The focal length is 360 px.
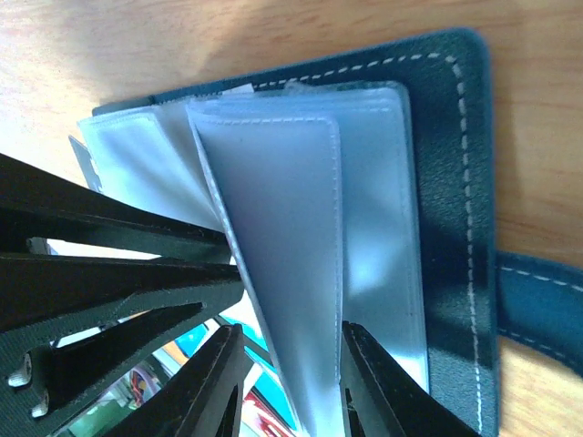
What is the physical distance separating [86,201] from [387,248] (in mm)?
84

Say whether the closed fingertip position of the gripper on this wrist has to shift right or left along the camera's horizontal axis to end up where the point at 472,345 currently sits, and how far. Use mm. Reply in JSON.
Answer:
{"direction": "right", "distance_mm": 40}

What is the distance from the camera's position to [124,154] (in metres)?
0.137

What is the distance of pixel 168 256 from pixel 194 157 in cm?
3.4

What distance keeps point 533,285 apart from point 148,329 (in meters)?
0.104

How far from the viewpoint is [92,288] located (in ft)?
0.272

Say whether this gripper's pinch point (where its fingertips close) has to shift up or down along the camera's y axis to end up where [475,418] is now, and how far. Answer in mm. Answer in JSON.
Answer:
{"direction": "down", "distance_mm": 18}

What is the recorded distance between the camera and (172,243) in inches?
4.59

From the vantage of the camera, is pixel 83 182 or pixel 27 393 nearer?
pixel 27 393

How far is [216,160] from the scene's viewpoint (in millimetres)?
93

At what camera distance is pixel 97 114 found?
16.2cm

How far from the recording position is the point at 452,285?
0.074 meters

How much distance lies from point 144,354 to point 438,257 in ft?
0.304

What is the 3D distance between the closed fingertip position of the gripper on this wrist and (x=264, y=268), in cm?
2.1

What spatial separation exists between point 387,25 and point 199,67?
0.057 metres

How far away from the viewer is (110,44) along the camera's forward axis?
0.124m

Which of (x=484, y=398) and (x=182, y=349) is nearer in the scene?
(x=484, y=398)

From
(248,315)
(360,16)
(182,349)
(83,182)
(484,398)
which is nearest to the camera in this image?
(360,16)

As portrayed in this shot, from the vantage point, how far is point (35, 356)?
0.306 ft

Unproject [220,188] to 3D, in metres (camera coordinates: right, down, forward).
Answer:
(-0.018, -0.007, 0.097)

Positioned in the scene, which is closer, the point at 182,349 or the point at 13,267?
the point at 13,267

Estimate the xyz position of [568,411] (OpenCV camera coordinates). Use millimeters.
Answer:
(60, 42, 76)

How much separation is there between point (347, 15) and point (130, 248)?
90 mm

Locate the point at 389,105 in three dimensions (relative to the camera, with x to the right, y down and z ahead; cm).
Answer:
(1.7, -1.9, 6.1)

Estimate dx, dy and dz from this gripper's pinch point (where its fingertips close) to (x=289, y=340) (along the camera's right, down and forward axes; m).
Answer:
(-0.001, 0.005, 0.016)

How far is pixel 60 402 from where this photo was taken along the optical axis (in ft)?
0.332

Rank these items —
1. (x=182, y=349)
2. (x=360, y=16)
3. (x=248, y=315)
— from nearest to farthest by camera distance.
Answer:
(x=360, y=16) < (x=248, y=315) < (x=182, y=349)
